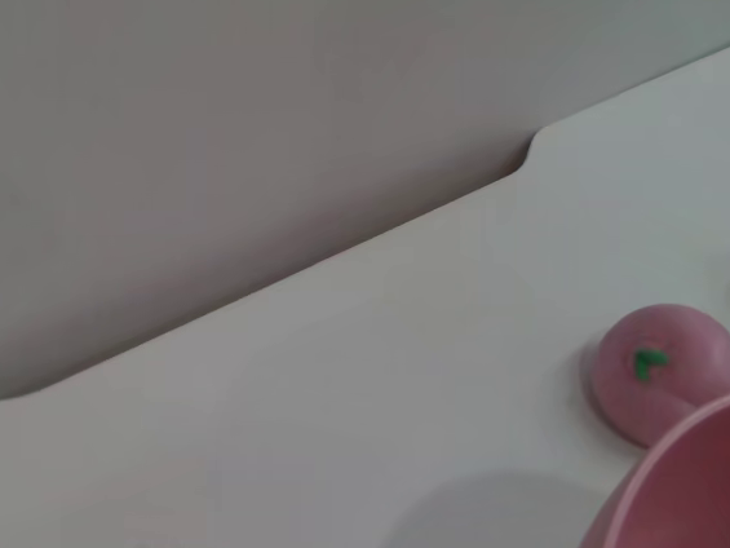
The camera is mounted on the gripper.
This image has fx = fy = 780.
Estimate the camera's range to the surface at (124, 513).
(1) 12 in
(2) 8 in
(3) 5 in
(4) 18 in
(1) 12 in
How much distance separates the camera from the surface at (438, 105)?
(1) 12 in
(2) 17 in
(2) 17 in
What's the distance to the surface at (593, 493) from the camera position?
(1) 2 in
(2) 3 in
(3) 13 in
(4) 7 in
(3) 13 in
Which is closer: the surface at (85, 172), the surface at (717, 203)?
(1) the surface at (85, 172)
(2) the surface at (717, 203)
(1) the surface at (85, 172)
